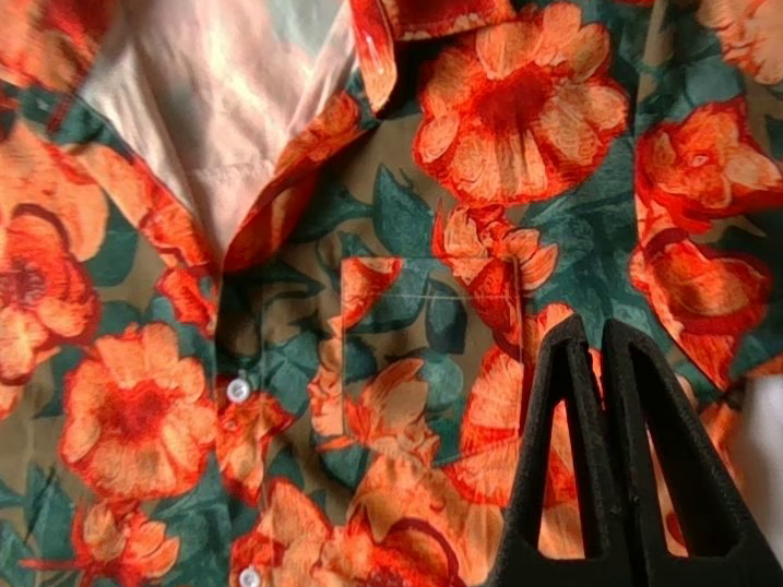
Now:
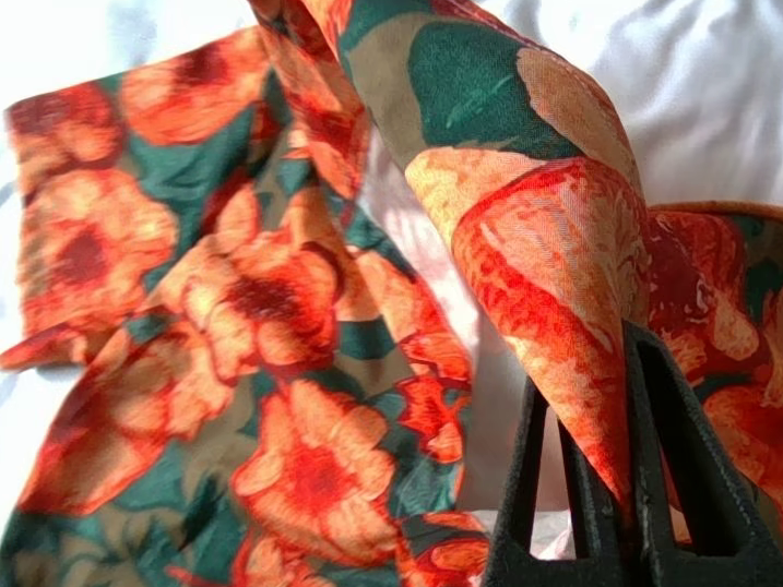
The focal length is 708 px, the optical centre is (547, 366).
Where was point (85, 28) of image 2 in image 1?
out of view
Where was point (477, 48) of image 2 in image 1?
out of view
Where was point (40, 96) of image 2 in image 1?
out of view
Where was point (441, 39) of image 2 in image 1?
out of view
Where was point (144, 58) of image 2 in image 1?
out of view
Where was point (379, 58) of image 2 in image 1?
out of view
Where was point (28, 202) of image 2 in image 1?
out of view
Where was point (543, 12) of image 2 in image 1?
out of view
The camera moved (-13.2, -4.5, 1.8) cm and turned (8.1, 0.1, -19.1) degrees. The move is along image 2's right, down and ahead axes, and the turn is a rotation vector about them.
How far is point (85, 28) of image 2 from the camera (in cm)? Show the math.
In image 1: out of view, so can't triangulate
Depth by eye ~ 44.6 cm
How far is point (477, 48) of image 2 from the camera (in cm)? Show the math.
In image 1: out of view, so can't triangulate
Depth by eye ~ 13.7 cm
